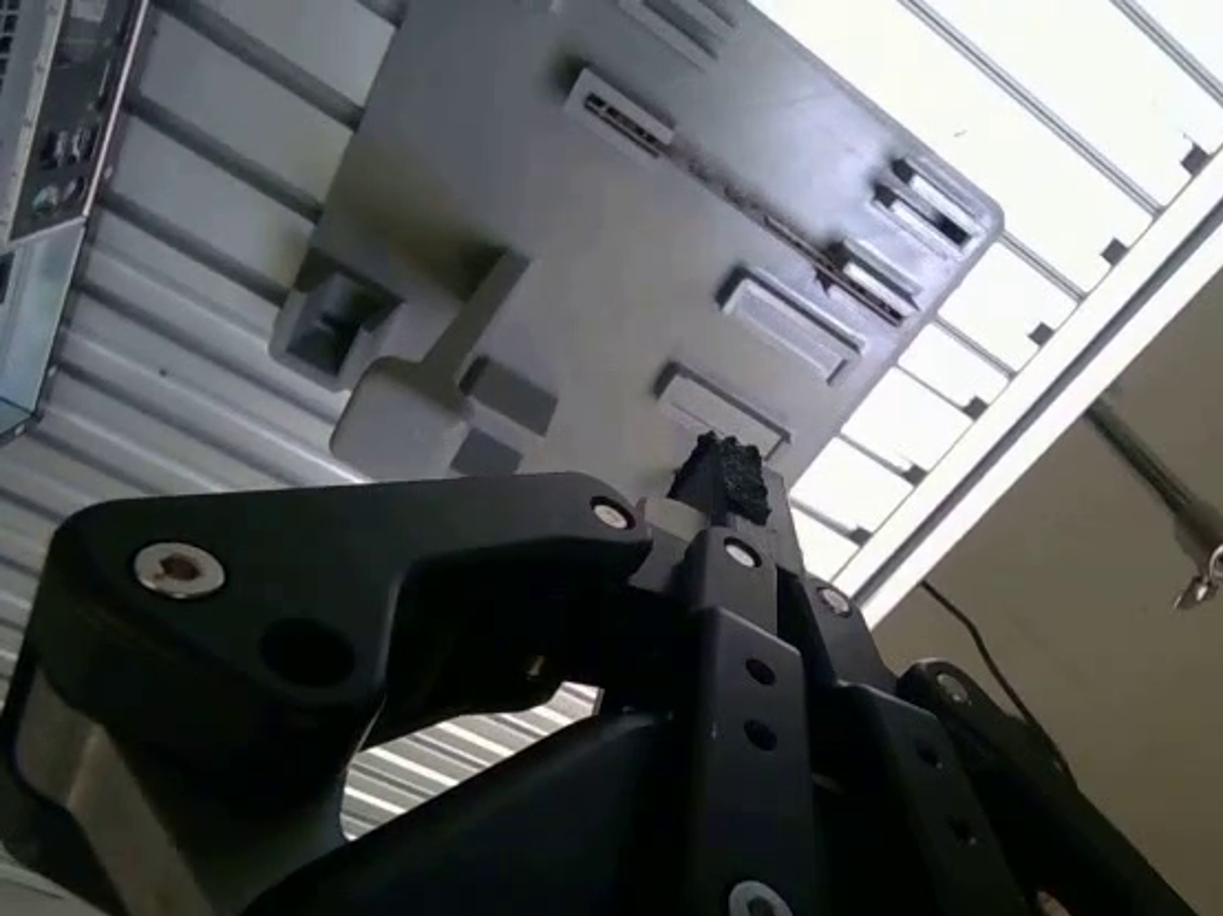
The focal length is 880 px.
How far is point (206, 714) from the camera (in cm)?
6.4
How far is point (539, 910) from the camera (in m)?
0.063
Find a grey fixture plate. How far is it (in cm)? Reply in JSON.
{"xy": [477, 155], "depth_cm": 31.4}
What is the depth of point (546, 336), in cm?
34.9
